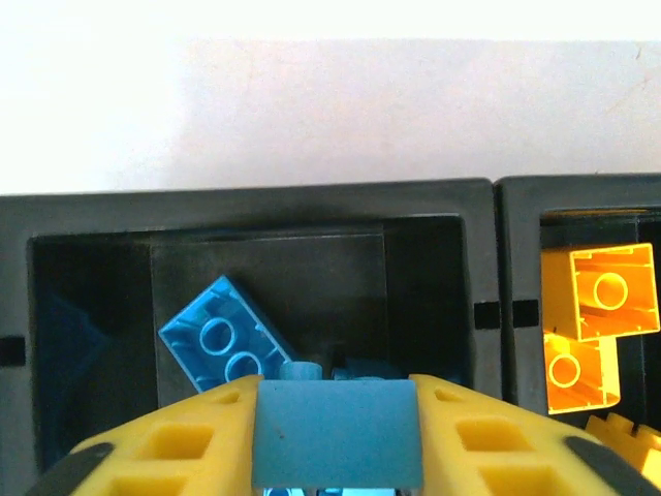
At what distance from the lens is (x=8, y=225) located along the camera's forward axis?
0.089 meters

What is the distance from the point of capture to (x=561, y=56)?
0.189 m

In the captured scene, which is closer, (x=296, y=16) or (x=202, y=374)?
(x=202, y=374)

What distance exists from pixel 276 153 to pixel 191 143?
0.035 meters

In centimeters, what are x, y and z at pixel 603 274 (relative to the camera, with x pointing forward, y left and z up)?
(14.4, -9.8, -1.0)

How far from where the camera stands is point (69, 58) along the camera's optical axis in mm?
165

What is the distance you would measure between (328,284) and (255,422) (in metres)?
0.096

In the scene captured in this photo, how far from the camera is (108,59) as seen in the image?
166 millimetres

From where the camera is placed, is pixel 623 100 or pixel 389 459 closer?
pixel 389 459

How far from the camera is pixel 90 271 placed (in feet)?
0.384

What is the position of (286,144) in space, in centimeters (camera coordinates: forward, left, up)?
(17.3, 1.9, 4.4)

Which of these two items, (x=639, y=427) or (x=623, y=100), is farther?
(x=623, y=100)

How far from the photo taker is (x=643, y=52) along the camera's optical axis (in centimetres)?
19.3

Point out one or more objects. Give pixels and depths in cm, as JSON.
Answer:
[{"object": "blue lego", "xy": [338, 432], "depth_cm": 7.6}]

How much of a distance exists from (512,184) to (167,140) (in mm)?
135

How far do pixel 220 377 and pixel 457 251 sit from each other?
94 mm

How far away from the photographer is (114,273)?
0.133 m

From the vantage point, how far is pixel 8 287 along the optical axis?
89 millimetres
